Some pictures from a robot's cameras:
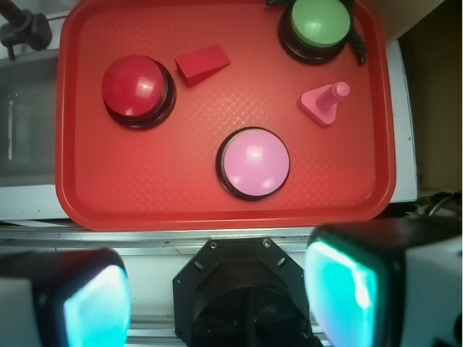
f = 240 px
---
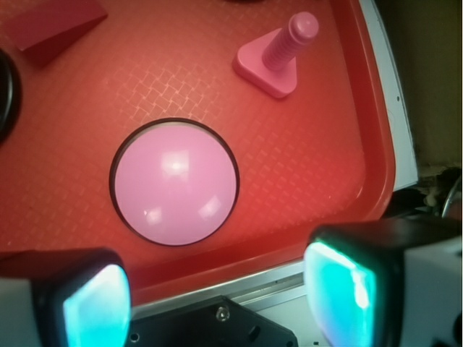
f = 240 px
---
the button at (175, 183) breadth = 7.5cm
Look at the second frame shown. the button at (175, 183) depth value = 13.4cm
